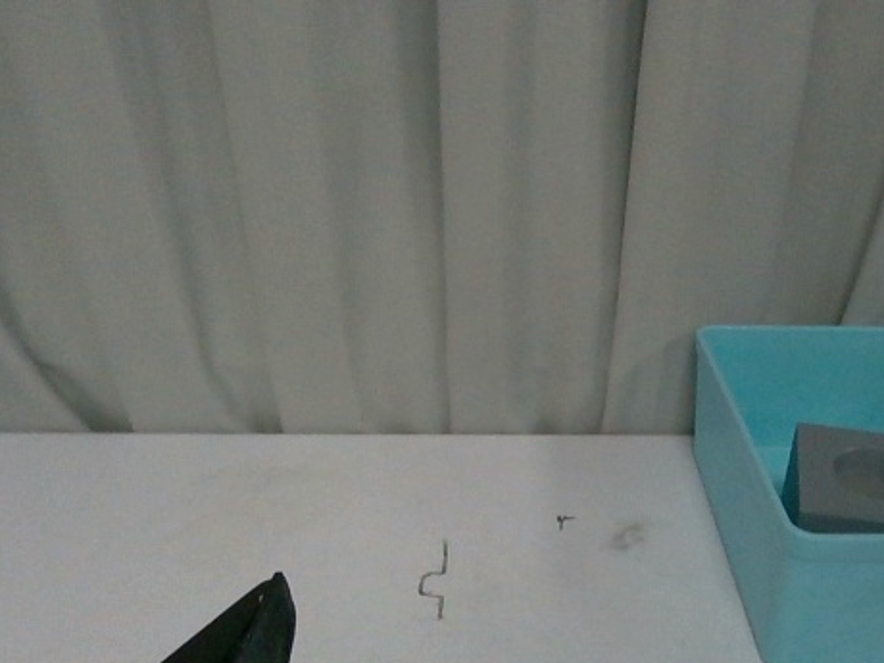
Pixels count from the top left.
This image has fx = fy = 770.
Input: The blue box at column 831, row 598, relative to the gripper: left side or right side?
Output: right
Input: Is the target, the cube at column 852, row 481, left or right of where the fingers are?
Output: right
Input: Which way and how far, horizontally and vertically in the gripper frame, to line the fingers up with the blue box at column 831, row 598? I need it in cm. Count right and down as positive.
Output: [14.5, 19.2]
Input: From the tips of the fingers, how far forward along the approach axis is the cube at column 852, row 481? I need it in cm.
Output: 28.5
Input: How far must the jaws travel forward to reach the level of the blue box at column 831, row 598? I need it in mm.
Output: 206
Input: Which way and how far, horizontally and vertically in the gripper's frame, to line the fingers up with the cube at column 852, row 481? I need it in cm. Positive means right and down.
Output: [18.2, 17.6]
